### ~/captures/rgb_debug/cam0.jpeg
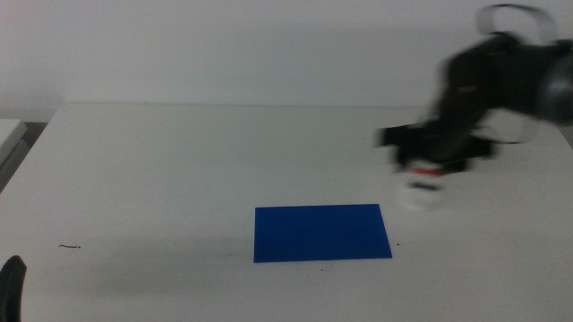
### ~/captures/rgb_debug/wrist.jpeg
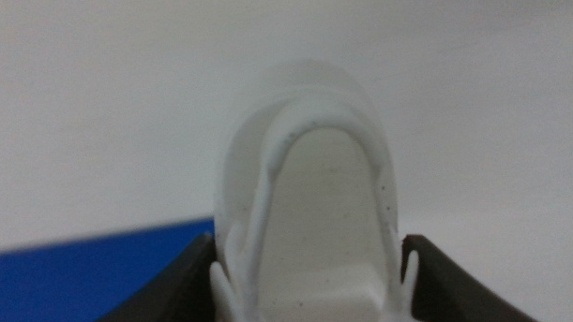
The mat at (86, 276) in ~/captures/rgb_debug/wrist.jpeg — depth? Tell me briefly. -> The depth is 8.3 inches.
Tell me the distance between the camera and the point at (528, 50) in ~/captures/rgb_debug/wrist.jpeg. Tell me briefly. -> Somewhere near 8.4 inches.
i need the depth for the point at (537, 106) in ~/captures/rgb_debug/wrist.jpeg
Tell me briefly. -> About 8.4 inches from the camera.
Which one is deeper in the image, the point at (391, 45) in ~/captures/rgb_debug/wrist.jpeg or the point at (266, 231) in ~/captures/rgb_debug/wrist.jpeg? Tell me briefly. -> The point at (391, 45) in ~/captures/rgb_debug/wrist.jpeg is the farther one.
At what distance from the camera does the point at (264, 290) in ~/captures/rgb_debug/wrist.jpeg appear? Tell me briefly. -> The depth is 4.5 inches.
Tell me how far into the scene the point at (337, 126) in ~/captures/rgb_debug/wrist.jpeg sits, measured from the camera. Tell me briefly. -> 8.3 inches, roughly.
